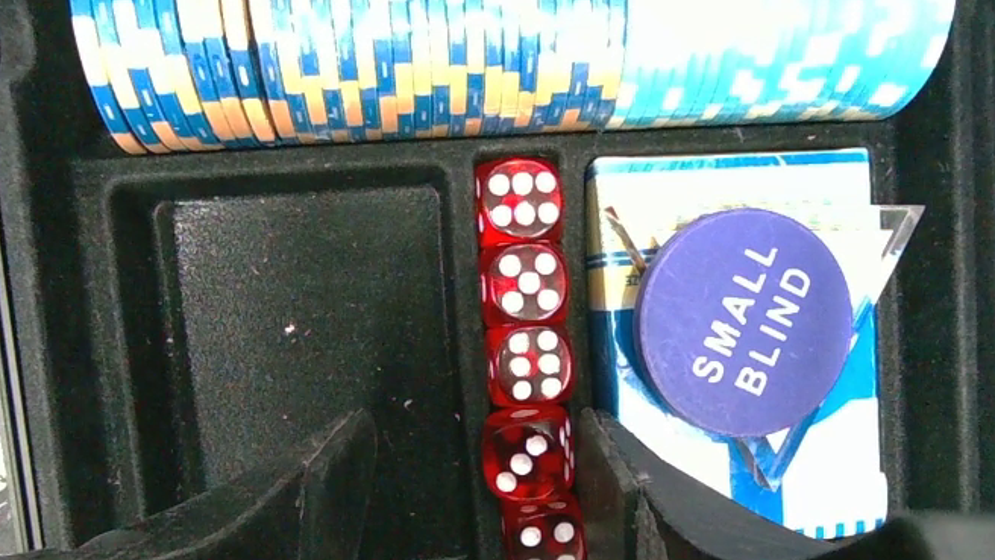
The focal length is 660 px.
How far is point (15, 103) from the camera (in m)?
0.113
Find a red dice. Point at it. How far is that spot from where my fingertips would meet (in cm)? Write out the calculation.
Where the fingertips would meet: pixel (471, 425), depth ≈ 14.9 cm
Red dice: pixel (516, 181), depth ≈ 13.8 cm
Ahead = object depth − fingertip depth = 13.8 − 14.9 = -1.1 cm
Right of the fingertips ≈ 1.0 cm
Down from the fingertips ≈ -5.2 cm
Straight-line distance = √(ahead² + right² + down²) = √((-1.1)² + 1.0² + (-5.2)²) = 5.4 cm
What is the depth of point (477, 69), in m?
0.121
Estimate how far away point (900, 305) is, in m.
0.152
